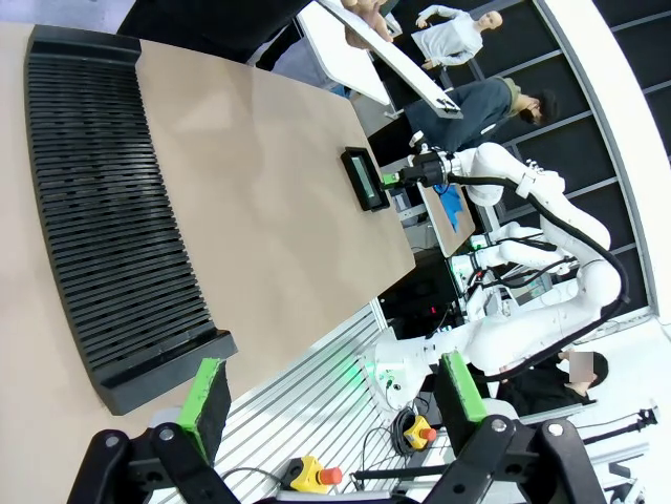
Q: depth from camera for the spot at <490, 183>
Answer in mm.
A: The spot at <490, 183> sits about 913 mm away.
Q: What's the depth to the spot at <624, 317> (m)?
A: That's 3.920 m.
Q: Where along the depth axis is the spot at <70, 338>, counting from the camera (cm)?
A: 31.7 cm or so.
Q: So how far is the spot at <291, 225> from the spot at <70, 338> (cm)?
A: About 46.7 cm, straight-line.
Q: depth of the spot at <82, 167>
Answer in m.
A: Looks like 0.365 m.
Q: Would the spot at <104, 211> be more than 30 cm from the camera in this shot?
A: Yes.
